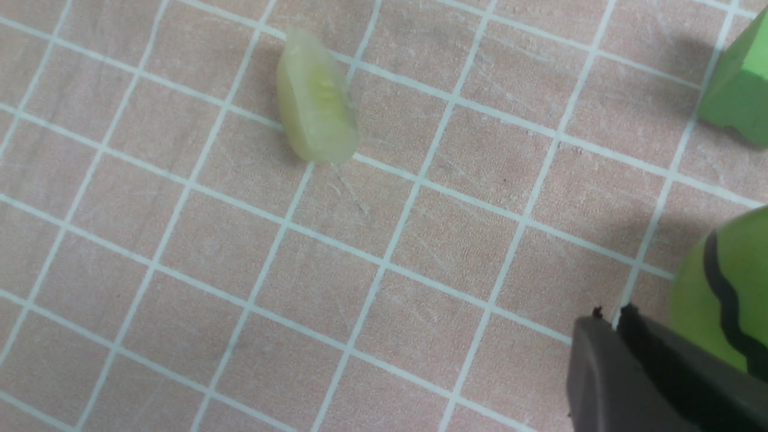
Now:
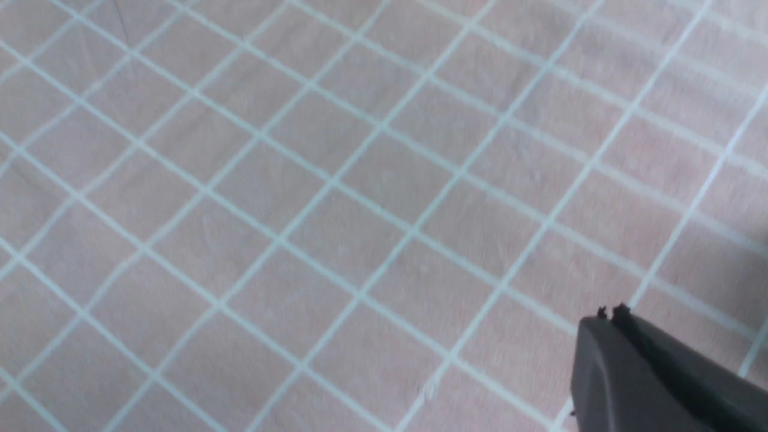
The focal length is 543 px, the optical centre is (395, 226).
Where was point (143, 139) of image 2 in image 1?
out of view
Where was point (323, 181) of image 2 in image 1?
[144, 266]
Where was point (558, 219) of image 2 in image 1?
[394, 257]
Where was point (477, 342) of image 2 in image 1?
[332, 413]
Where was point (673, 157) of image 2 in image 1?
[506, 155]
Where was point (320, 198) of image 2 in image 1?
[146, 288]
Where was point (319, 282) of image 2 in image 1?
[166, 383]
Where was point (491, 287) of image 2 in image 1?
[337, 353]
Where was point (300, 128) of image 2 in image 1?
[106, 209]
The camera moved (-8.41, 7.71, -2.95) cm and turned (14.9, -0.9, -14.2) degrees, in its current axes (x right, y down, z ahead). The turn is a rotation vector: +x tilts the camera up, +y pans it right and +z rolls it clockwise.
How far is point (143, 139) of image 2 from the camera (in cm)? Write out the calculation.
In image 1: out of view, so can't triangulate
Estimated depth ~ 29.0 cm
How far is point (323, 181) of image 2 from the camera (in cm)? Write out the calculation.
In image 1: (144, 266)
Lens distortion: small
Corrected for the turn = (144, 266) rotated by (-14.9, 0.9, 14.2) degrees = (125, 346)
Parallax in x = 125 - 323 = -198 px
Pixels from centre = 125 - 395 = -270 px
Depth = (focal length * move right - pixels from centre * move ahead) / parallax = (543 * (-8.41) - (-270) * (-2.95)) / (-198) = (-4566.63 - 796.5) / (-198) = -5363.13 / (-198) = 27.1 cm
